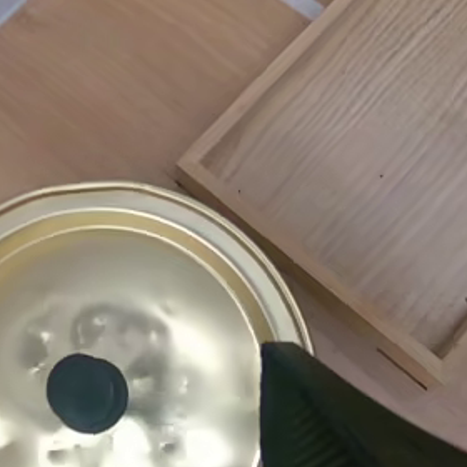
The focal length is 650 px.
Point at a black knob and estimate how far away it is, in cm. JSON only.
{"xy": [87, 391], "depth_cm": 22.0}
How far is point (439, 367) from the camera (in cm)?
28.2
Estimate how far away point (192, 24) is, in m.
0.376
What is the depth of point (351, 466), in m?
0.076
